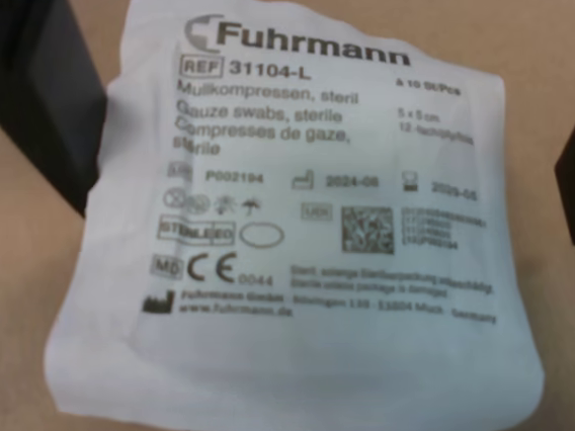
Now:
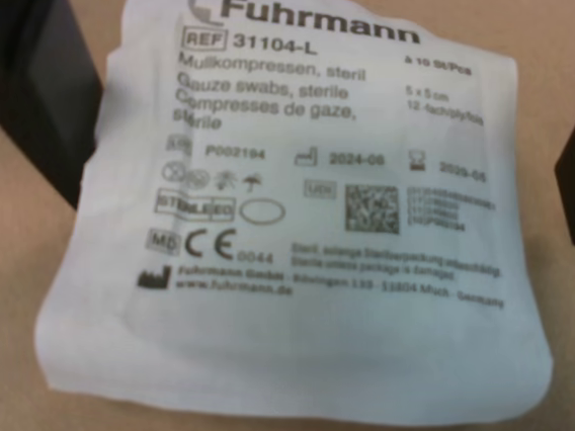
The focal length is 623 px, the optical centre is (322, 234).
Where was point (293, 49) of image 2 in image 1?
[287, 74]
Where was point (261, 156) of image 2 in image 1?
[259, 180]
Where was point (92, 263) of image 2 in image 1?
[98, 287]
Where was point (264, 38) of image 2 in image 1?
[260, 65]
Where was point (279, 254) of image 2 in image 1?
[279, 276]
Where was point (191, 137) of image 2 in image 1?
[191, 163]
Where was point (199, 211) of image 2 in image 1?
[201, 236]
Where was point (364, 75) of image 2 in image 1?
[357, 98]
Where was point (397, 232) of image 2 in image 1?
[392, 252]
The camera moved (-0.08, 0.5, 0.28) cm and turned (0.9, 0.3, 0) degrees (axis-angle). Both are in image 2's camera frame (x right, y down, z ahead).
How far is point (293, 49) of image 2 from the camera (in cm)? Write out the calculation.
Match in image 1: (287, 74)
Lens distortion: small
With the camera's turn undone = (287, 74) rotated by (-0.9, -0.3, 0) degrees = (284, 84)
Parallax in y = 84 - 49 = 35 px
Pixels from centre = 84 - 234 = -150 px
Depth = (focal length * move down - pixels from centre * move ahead) / parallax = (623 * 0.5 - (-150) * 0.28) / 35 = (311.5 - (-42)) / 35 = 353.5 / 35 = 10.1 cm
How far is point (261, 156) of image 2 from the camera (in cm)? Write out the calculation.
Match in image 1: (259, 180)
Lens distortion: small
With the camera's turn undone = (259, 180) rotated by (-0.9, -0.3, 0) degrees = (256, 190)
Parallax in y = 190 - 156 = 34 px
Pixels from centre = 190 - 234 = -44 px
Depth = (focal length * move down - pixels from centre * move ahead) / parallax = (623 * 0.5 - (-44) * 0.28) / 34 = (311.5 - (-12.32)) / 34 = 323.82 / 34 = 9.5 cm
